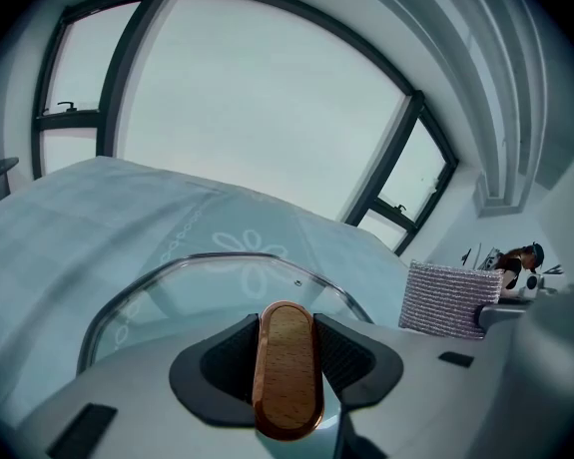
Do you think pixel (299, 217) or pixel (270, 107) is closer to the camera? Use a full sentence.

Pixel (299, 217) and pixel (270, 107) differ in depth, and the closer of them is pixel (299, 217).

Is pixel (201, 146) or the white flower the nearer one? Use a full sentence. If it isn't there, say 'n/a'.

Between pixel (201, 146) and the white flower, the lens is nearest to the white flower.

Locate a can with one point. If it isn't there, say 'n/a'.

n/a

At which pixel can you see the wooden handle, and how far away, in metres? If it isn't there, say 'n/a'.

(287, 371), 0.064 metres

